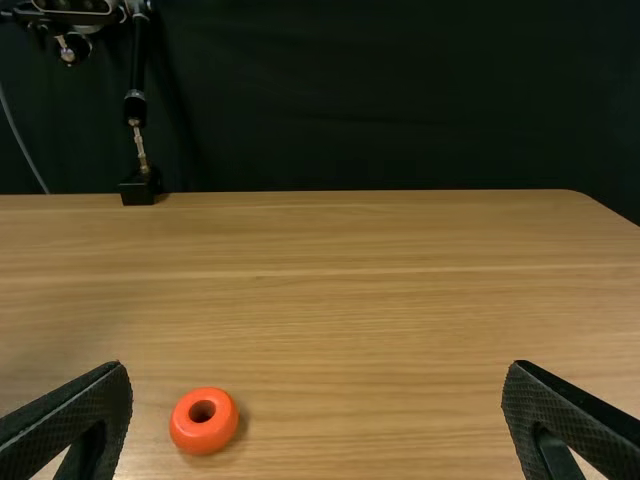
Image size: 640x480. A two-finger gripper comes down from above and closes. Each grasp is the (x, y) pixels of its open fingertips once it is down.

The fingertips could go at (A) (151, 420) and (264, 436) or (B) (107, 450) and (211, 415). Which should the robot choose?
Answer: A

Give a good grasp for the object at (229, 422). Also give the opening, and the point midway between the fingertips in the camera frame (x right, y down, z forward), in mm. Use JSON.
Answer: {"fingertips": [[154, 446], [253, 411]], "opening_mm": 65, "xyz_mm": [-71, 124, 256]}

